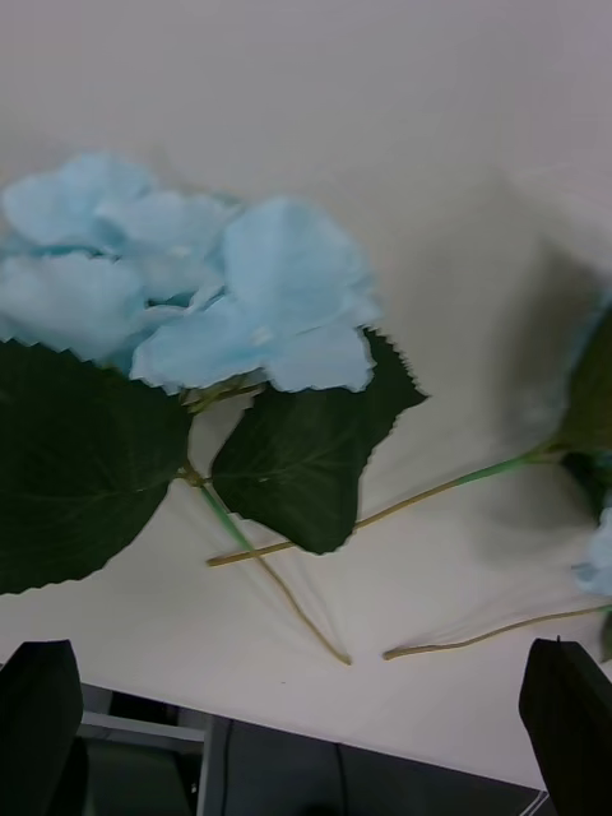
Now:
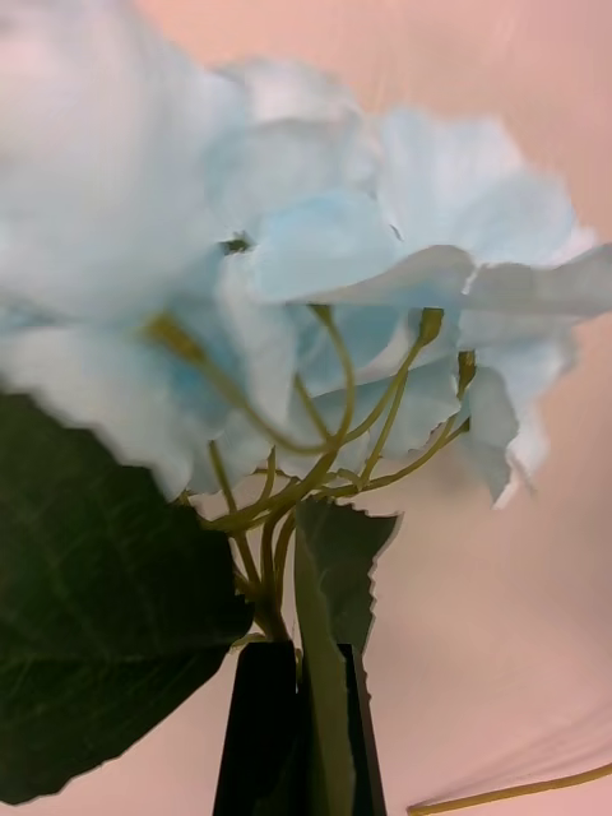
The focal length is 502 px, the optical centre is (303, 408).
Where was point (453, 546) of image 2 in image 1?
hidden
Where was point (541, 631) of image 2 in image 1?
hidden
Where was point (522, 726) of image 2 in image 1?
hidden
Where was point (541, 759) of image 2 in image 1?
hidden
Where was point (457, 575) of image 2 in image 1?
hidden
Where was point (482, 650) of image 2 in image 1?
hidden
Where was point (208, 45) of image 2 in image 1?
out of view
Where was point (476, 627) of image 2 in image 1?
hidden
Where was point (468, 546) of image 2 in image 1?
hidden
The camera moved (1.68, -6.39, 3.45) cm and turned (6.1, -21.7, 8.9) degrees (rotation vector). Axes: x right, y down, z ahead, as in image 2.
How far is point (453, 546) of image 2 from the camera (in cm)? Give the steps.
Same point in image 1: hidden, so can't triangulate
Depth ≈ 17.3 cm
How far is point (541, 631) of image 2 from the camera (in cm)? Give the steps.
Same point in image 1: hidden, so can't triangulate
Depth ≈ 18.4 cm
